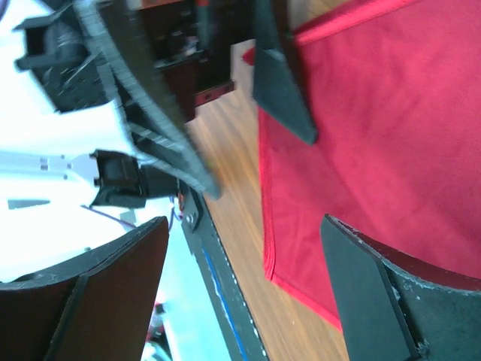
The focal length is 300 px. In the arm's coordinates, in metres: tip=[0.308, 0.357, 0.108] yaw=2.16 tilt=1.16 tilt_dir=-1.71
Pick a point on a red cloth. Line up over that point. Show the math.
Red cloth: pixel (391, 167)
Where the gripper would land: (368, 196)
Error right in the image ≈ 0.015 m
Error up in the image ≈ 0.021 m
Image right, in the arm's axes = (cos(yaw), sin(yaw)) = (cos(2.16), sin(2.16)) = (-0.556, 0.831)
Image up, in the arm's axes = (-sin(yaw), cos(yaw)) = (-0.831, -0.556)
Move = error right · image right + error up · image up = 0.015 · (-0.556, 0.831) + 0.021 · (-0.831, -0.556) = (-0.026, 0.001) m
Goal = tip + move = (0.308, 0.357) + (-0.026, 0.001) = (0.282, 0.358) m
Distance to move = √((-0.026)² + 0.001²) = 0.026 m
Lined up to begin with (within 0.02 m)? 0.026 ≥ 0.02, so no
